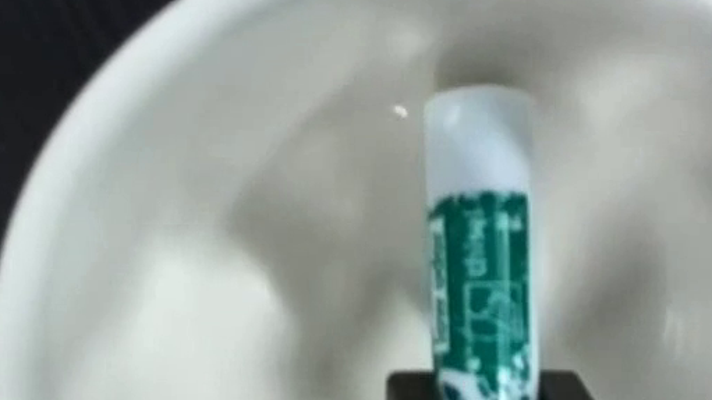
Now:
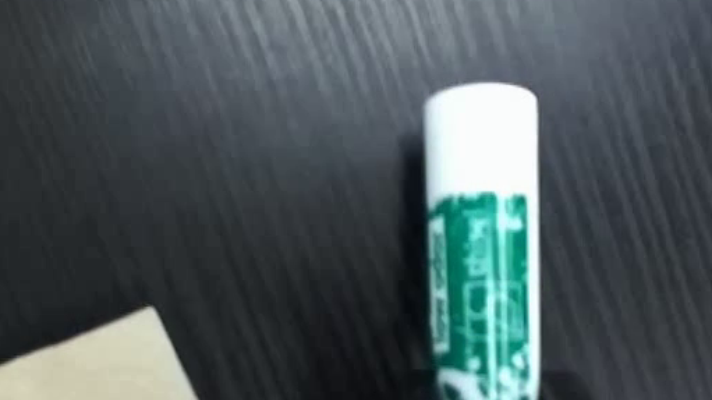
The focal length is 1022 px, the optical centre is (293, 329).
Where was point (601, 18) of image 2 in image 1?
out of view
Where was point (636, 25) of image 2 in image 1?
out of view
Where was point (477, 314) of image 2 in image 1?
moved
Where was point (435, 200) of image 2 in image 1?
moved
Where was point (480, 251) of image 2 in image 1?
moved
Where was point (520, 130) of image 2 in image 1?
moved
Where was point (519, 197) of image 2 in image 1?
moved
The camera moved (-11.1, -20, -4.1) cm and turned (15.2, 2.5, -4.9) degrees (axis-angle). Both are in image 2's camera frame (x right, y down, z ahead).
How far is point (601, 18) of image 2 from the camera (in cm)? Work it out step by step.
Same point in image 1: out of view, so can't triangulate
Depth ≈ 18.4 cm
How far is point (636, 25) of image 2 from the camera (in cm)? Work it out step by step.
Same point in image 1: out of view, so can't triangulate
Depth ≈ 18.4 cm
